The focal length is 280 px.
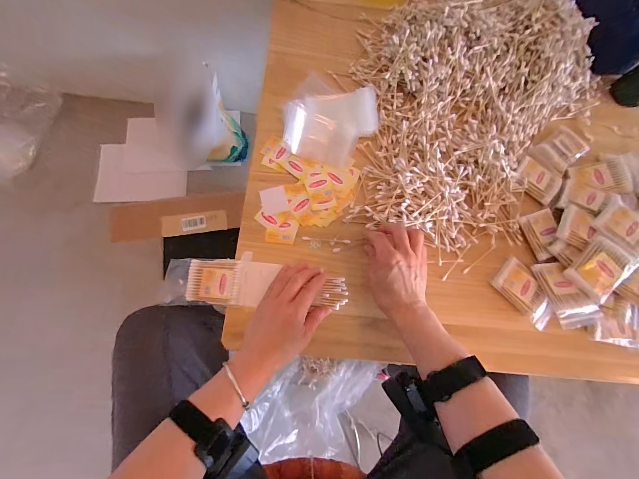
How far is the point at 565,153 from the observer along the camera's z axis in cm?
49.2

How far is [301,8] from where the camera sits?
1.731ft

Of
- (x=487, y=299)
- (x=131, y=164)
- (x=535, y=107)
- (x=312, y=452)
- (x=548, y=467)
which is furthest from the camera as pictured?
(x=131, y=164)

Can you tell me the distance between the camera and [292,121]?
0.451m

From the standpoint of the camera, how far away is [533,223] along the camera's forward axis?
468 mm

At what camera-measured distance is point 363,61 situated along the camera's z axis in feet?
1.699

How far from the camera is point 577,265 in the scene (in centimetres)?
42.4

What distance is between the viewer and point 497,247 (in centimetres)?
46.2

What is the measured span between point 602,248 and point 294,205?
1.558ft

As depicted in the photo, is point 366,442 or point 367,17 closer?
point 367,17

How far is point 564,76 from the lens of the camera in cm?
49.1

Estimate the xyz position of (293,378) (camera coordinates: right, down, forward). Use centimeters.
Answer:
(-8.6, 46.4, 92.9)

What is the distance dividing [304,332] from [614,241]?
0.484 metres

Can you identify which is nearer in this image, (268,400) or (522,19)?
(522,19)

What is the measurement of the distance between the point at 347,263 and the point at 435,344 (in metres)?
0.167

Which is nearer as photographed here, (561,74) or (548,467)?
(548,467)

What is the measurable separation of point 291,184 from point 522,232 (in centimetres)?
40.1

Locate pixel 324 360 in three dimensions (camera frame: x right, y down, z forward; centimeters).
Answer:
(1.7, 41.2, 94.1)

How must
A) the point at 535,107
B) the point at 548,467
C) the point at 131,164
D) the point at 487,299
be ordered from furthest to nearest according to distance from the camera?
1. the point at 131,164
2. the point at 535,107
3. the point at 487,299
4. the point at 548,467

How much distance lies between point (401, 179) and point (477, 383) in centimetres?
28.4

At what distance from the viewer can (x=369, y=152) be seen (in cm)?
48.0

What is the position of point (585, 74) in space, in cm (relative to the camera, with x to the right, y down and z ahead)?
(48.8, -30.3, 50.9)

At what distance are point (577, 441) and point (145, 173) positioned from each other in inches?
86.62
